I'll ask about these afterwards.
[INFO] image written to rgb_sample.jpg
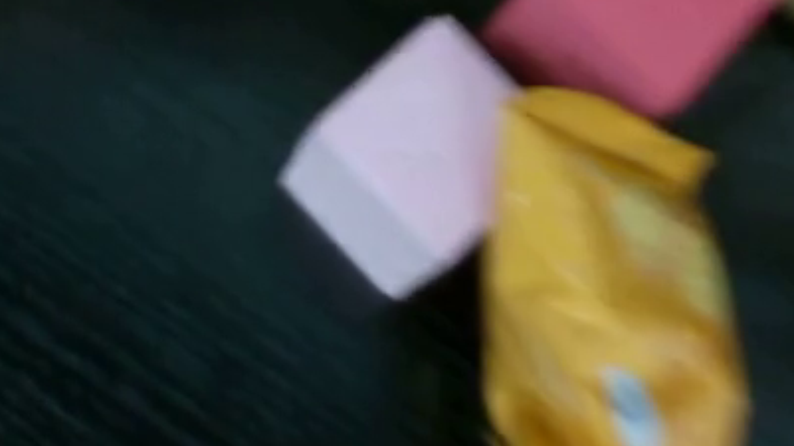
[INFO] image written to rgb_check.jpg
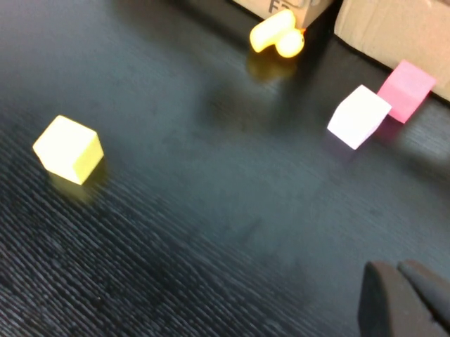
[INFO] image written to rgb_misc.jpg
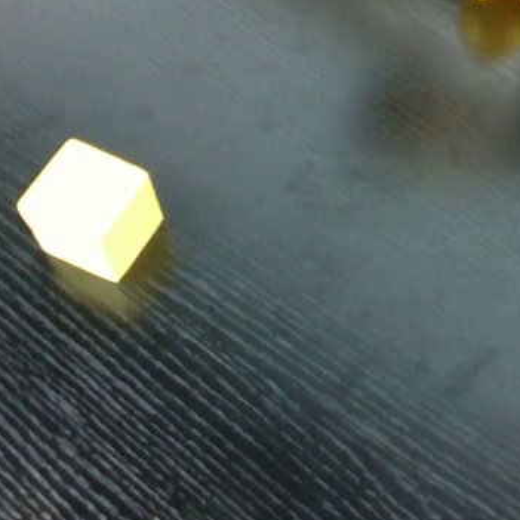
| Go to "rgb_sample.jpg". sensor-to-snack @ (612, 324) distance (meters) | 0.219 |
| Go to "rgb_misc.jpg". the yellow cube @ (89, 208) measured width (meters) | 0.049 |
